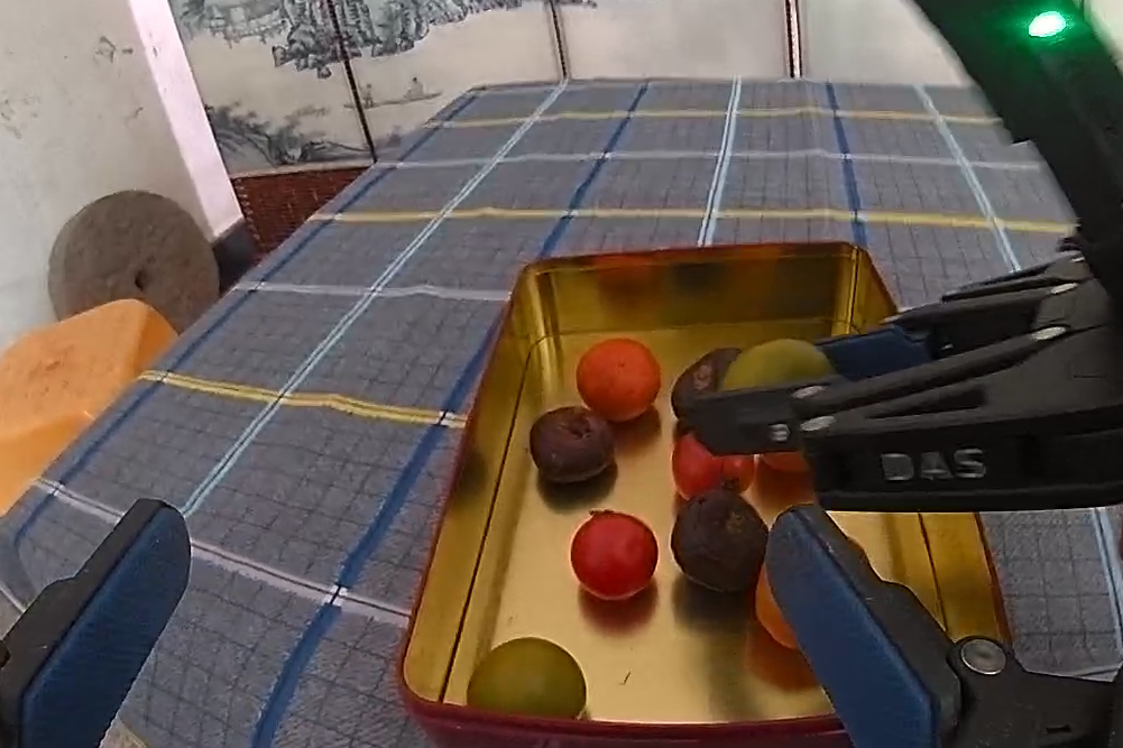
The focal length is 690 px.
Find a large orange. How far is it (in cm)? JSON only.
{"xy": [618, 372], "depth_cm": 29.7}
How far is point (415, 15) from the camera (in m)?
1.35
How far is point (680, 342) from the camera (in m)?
0.35
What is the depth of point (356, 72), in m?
1.48
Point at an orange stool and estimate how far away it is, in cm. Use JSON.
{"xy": [64, 372], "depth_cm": 79.4}
